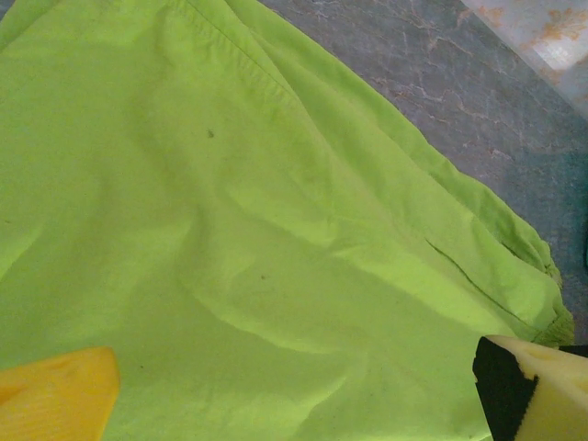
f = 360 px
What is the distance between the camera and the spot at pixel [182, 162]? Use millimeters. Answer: 221 mm
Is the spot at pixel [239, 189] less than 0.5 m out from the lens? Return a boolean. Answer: true
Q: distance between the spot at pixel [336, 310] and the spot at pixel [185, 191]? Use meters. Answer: 0.137 m
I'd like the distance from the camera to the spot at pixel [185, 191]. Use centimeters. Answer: 22.0 cm
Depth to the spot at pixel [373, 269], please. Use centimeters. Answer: 28.5 cm
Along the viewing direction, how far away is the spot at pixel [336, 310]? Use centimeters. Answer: 26.5 cm
